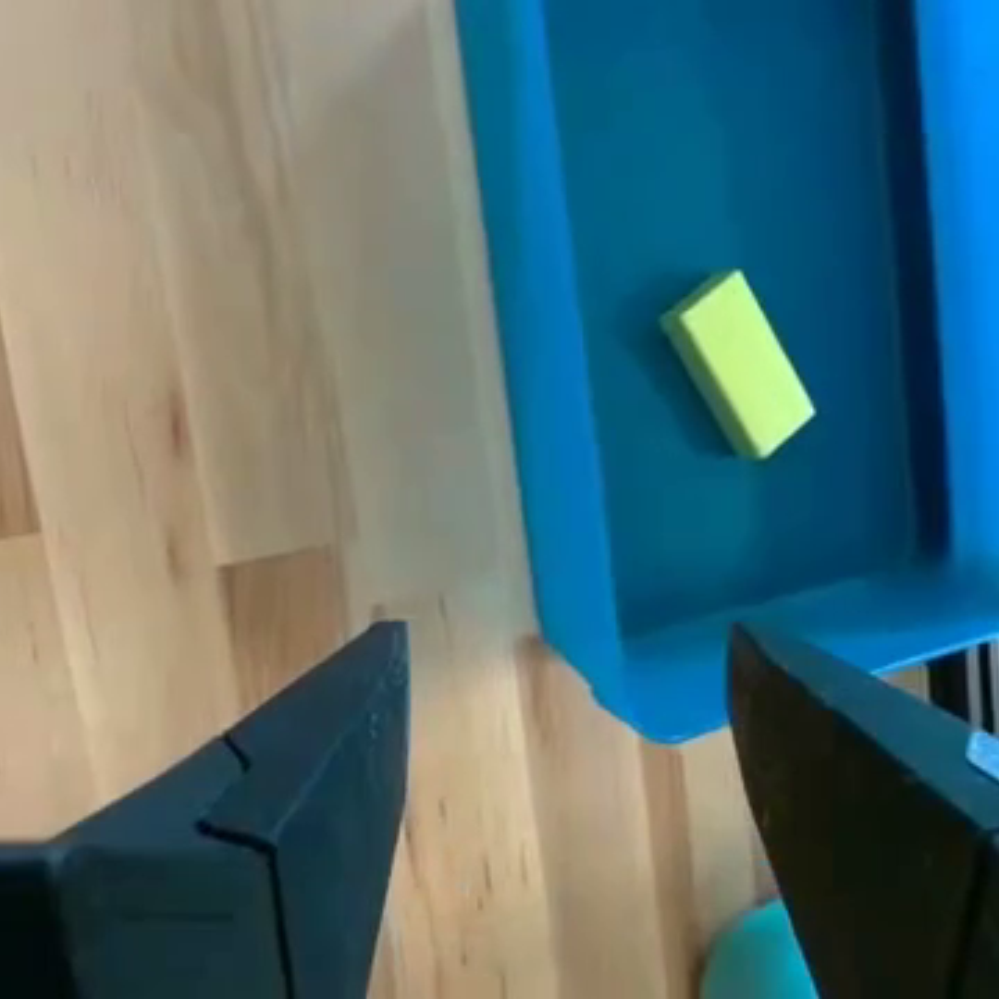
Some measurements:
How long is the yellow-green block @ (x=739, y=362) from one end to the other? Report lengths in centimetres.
6.4 centimetres.
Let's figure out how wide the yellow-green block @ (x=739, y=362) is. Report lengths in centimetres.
3.3 centimetres.
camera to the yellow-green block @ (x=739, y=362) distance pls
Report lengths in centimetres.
31.0 centimetres.
